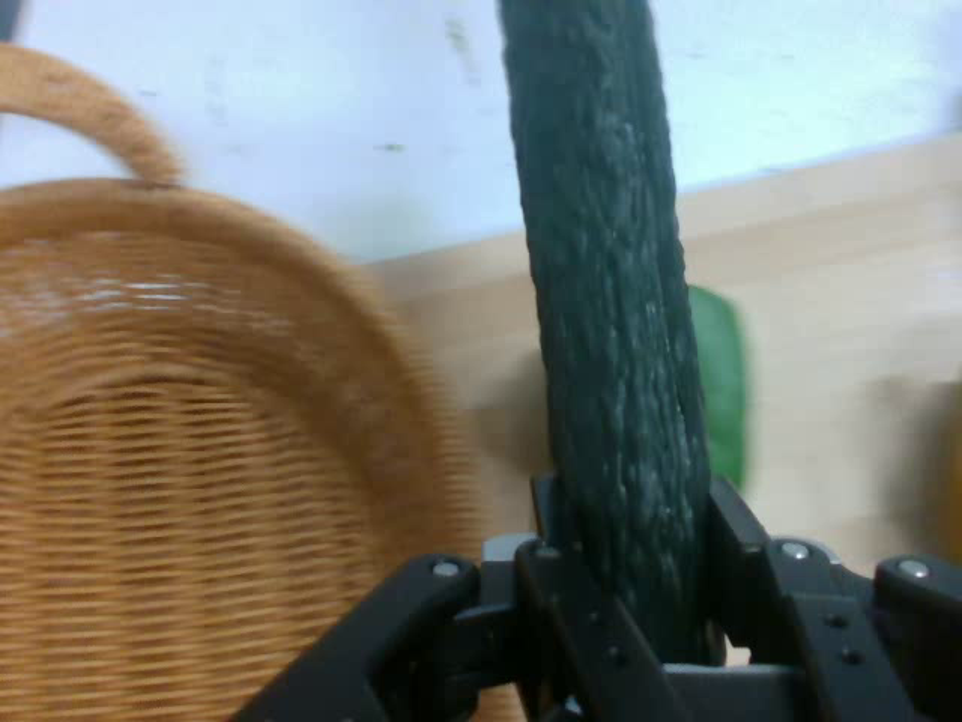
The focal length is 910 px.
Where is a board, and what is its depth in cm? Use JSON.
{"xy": [842, 242], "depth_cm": 35.2}
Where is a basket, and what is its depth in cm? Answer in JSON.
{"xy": [182, 453], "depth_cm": 34.2}
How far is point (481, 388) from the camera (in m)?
0.35
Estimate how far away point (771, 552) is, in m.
0.14
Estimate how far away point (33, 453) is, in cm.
34.4
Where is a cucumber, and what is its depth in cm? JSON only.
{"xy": [609, 288], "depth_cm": 15.6}
